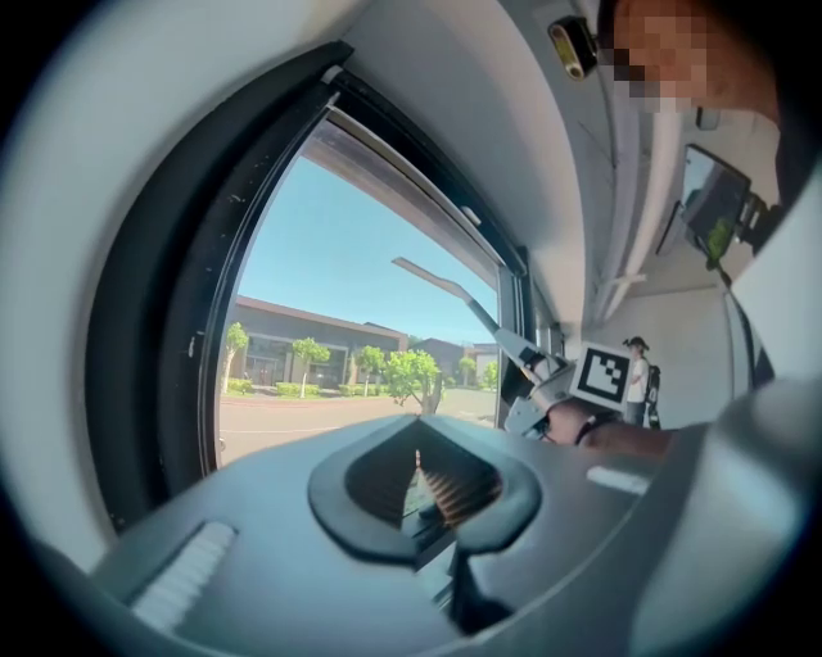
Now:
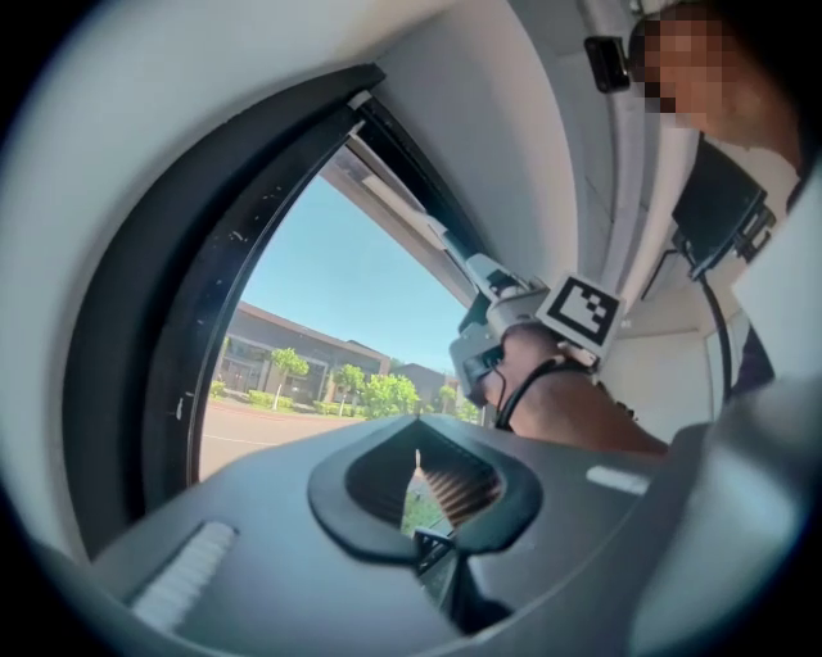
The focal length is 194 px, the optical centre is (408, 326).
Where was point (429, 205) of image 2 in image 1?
[420, 164]
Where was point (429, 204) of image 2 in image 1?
[419, 163]
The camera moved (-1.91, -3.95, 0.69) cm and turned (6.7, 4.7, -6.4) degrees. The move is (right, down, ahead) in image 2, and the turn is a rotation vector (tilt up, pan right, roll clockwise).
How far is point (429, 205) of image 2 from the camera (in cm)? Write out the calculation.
Match in image 1: (420, 164)
Lens distortion: too large to triangulate
Depth: about 34.4 cm
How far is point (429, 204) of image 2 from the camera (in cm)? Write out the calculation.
Match in image 1: (419, 163)
Lens distortion: too large to triangulate
Depth: about 34.1 cm
